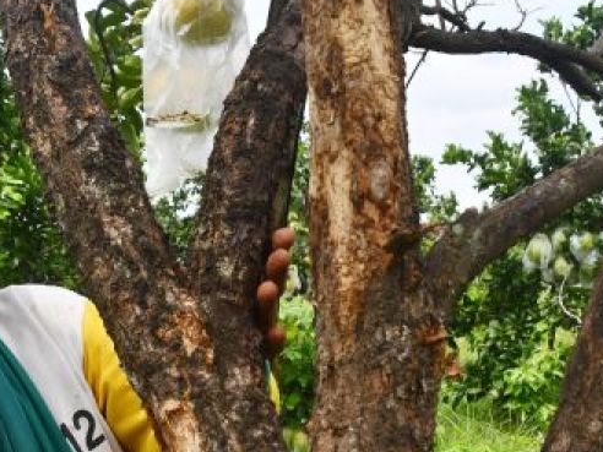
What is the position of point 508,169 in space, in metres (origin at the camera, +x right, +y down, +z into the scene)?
(1.01, -0.27, 5.77)

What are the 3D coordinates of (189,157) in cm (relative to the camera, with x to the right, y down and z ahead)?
(-22, -14, 234)

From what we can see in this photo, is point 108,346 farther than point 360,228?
Yes

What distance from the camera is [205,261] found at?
4.31ft

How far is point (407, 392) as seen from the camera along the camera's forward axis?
1.13 meters

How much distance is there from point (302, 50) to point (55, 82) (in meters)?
0.30

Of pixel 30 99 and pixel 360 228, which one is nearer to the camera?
pixel 360 228

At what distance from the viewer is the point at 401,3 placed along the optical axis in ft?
3.98

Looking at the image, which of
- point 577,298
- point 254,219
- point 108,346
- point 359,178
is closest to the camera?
point 359,178

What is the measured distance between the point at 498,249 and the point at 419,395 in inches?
9.6

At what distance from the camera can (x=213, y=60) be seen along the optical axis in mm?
2266

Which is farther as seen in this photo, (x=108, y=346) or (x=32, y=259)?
(x=32, y=259)

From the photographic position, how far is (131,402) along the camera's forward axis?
179 cm

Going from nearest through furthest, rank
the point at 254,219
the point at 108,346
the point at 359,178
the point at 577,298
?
1. the point at 359,178
2. the point at 254,219
3. the point at 108,346
4. the point at 577,298

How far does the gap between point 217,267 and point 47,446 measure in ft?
1.72

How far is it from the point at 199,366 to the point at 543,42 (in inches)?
34.6

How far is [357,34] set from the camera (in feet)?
3.75

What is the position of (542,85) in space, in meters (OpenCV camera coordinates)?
(1.15, -0.67, 5.65)

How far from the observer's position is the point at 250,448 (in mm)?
1176

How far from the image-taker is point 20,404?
65.9 inches

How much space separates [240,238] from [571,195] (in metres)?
0.41

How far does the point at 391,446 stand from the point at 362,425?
0.12ft

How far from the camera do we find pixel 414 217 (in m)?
1.16
